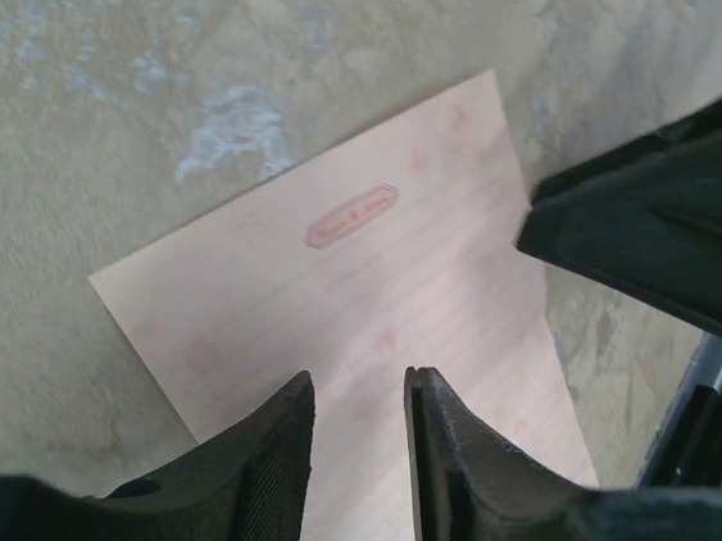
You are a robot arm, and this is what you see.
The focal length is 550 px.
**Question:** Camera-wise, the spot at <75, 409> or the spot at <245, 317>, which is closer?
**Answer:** The spot at <75, 409>

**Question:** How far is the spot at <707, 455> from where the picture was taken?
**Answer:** ~12.8 in

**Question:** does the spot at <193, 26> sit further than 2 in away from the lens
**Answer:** Yes

